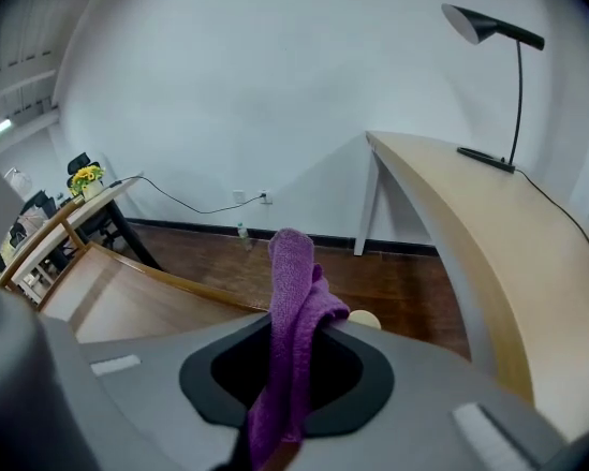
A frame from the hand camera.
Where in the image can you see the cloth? (x=295, y=277)
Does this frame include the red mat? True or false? False
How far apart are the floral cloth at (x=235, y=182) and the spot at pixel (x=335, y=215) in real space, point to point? This image doesn't seem to have a floral cloth in it.
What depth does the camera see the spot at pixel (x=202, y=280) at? 97.5 cm
